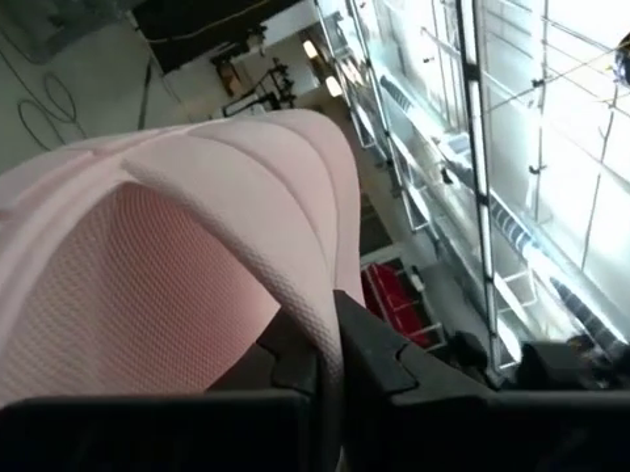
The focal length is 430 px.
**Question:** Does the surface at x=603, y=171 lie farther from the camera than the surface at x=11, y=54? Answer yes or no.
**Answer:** Yes

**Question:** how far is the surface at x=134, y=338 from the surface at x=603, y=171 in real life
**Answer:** 3.70 metres

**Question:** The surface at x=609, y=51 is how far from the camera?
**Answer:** 2.71 metres

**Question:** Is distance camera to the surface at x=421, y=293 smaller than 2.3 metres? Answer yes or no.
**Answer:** No

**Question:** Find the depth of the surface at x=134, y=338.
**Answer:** 0.12 metres

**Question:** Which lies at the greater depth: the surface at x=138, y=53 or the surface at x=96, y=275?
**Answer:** The surface at x=138, y=53

